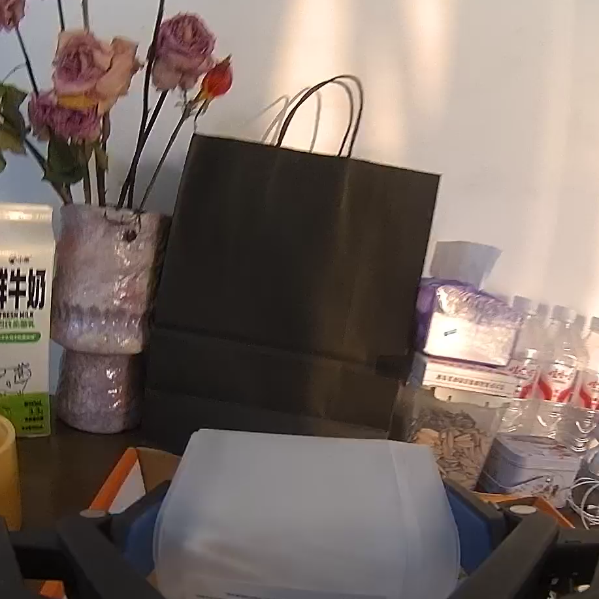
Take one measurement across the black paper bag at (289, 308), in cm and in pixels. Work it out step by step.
True span ~ 25.7 cm
Edges: (157, 286), (415, 330)
Span in the image = sqrt((415 - 157)**2 + (330 - 286)**2) = 262 px
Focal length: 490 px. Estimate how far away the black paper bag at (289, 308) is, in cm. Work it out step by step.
Distance from the camera = focal length * true span / span in the image = 490 * 25.7 / 262 = 48.1 cm
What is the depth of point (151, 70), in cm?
35.0
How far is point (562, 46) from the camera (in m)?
0.505
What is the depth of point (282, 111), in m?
0.518
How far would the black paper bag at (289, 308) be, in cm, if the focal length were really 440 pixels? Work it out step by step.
Distance from the camera = focal length * true span / span in the image = 440 * 25.7 / 262 = 43.2 cm
